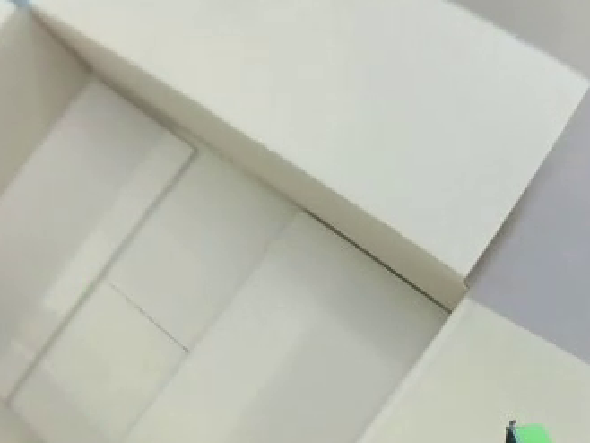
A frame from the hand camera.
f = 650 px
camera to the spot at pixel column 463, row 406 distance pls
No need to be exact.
Estimated at 28 cm.

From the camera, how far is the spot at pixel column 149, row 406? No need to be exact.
I'd estimate 42 cm.

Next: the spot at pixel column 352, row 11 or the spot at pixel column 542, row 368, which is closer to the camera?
the spot at pixel column 542, row 368

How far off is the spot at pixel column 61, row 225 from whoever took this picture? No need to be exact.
48 cm.

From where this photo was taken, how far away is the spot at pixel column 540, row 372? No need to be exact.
26 cm from the camera.

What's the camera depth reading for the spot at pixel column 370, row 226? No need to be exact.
It's 35 cm away.

